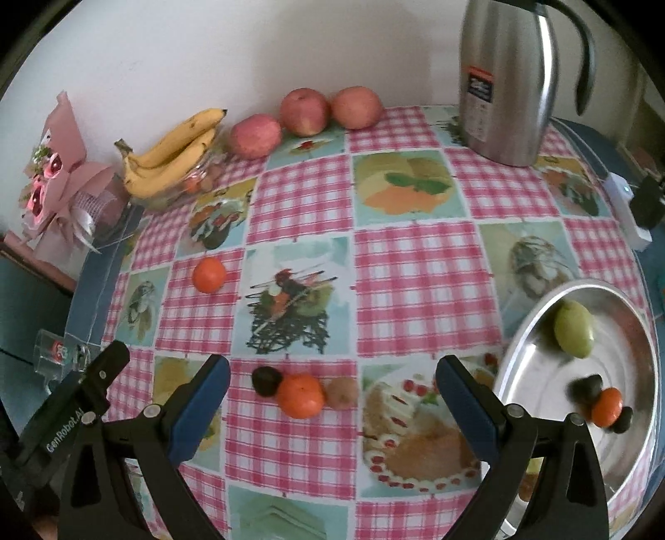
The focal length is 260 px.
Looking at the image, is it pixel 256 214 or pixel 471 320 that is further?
pixel 256 214

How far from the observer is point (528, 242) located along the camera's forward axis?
0.627 feet

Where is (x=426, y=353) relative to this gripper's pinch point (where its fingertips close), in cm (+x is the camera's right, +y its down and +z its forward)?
(7.2, 1.5, 5.3)

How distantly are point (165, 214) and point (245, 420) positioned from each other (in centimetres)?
35.4

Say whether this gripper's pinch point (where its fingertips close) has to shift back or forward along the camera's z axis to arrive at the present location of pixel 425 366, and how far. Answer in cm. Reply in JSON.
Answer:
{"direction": "forward", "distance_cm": 4.9}

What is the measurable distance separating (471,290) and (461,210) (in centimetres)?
8.5

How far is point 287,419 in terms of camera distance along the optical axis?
18.7 cm

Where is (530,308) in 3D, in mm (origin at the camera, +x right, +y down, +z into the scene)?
(171, 19, 170)

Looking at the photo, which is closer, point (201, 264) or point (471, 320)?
point (471, 320)

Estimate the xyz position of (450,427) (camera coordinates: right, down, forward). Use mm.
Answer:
(89, 106, 155)

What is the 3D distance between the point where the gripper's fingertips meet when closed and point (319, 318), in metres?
0.087

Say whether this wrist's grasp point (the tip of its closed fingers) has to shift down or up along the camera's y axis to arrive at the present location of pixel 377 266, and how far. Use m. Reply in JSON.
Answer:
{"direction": "up", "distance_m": 0.053}

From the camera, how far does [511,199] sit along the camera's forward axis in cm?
21.1

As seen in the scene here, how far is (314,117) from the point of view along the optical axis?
29.8cm

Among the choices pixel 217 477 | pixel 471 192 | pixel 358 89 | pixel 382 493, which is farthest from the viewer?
pixel 358 89

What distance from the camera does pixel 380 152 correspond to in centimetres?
27.9

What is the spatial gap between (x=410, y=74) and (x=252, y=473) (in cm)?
52.5

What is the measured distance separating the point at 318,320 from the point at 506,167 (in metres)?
0.285

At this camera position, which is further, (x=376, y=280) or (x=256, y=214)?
(x=256, y=214)

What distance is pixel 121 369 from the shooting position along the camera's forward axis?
0.118 metres

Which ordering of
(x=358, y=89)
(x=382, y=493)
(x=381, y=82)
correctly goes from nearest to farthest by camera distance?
1. (x=382, y=493)
2. (x=358, y=89)
3. (x=381, y=82)

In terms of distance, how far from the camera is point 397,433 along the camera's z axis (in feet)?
0.537

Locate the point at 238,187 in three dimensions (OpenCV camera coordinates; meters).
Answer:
(-0.128, -0.135, 0.316)

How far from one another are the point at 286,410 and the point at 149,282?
274mm

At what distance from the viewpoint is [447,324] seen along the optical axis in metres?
0.186

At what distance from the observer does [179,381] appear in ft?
0.732

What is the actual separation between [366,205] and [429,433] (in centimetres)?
21.5
